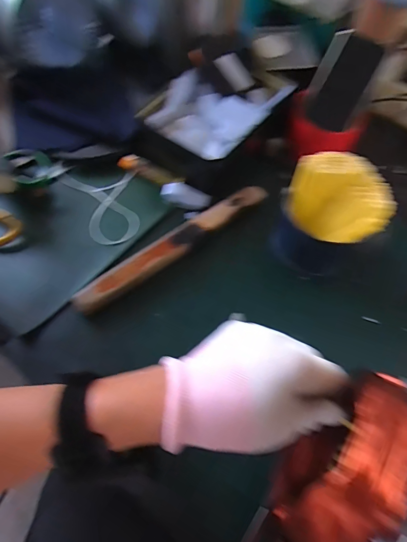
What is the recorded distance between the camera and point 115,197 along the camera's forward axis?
494 millimetres

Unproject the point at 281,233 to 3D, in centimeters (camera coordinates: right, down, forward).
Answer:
(10.0, -4.8, 45.4)

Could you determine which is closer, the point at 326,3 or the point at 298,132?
the point at 298,132

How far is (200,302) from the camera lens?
42.9cm

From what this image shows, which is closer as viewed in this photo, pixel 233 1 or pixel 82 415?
pixel 82 415

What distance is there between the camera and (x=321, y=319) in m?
0.44

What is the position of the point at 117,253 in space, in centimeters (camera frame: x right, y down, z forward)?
(-11.0, -2.2, 45.2)

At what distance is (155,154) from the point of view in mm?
497

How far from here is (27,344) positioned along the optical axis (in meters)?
0.38

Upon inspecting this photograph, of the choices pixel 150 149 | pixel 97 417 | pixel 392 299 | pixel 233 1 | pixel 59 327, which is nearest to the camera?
pixel 97 417

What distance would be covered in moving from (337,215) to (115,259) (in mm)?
269

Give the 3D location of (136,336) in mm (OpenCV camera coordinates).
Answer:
(-78, 76, 411)

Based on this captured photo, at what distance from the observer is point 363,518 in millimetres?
167

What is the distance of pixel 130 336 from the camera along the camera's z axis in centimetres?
41.0

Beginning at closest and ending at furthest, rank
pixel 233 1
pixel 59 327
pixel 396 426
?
pixel 396 426
pixel 59 327
pixel 233 1

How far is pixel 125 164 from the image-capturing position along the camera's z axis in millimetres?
499

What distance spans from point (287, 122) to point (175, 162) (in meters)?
0.17

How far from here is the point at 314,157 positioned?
0.40 metres

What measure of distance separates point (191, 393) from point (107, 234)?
28.8 cm

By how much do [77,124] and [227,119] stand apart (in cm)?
25.1

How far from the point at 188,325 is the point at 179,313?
0.69 inches

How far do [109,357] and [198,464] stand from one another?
0.641 ft

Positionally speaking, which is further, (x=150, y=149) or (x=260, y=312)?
(x=150, y=149)
